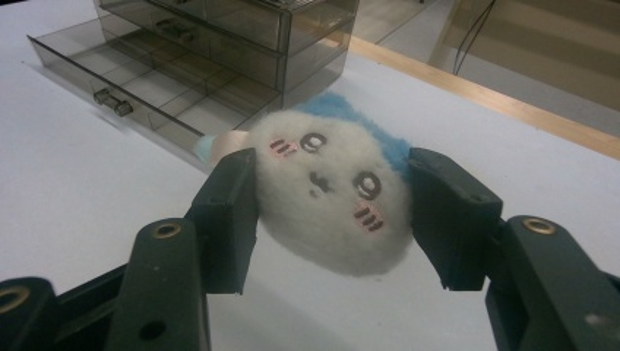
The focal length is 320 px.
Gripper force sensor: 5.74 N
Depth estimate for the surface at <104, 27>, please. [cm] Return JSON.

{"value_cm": 33.4}

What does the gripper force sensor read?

5.74 N

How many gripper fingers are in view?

Two gripper fingers are in view.

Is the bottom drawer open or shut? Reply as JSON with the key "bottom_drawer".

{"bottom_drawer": "open"}

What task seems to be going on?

The gripper seems to be picking up or moving a plush toy near a set of clear drawers.

